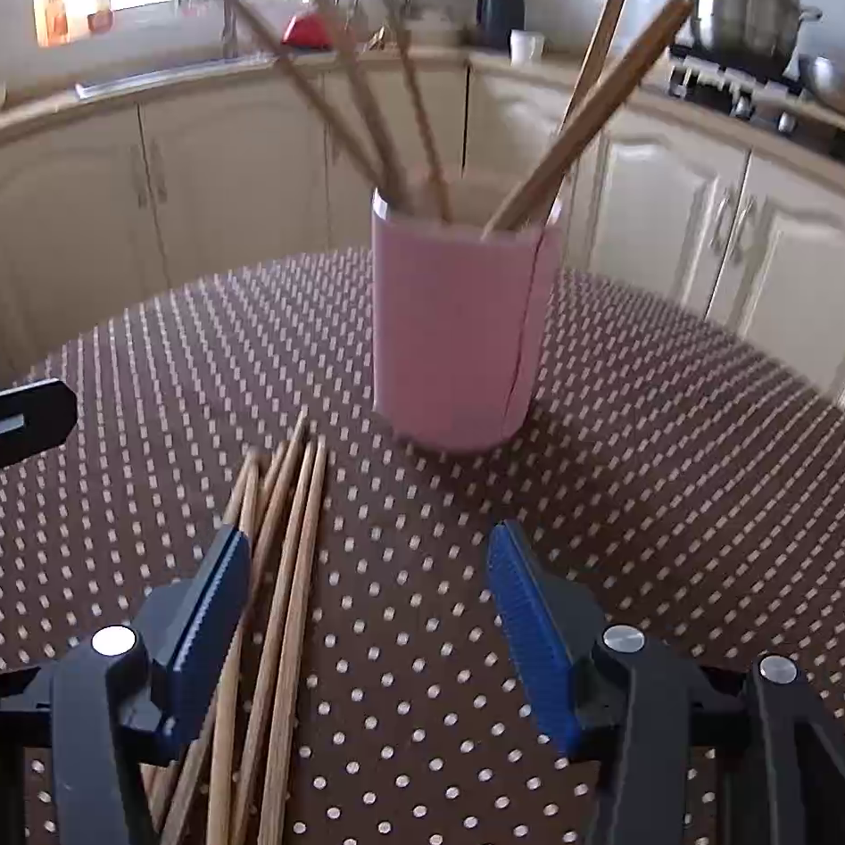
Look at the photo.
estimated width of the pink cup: 7.9 centimetres
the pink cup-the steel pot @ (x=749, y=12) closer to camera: the pink cup
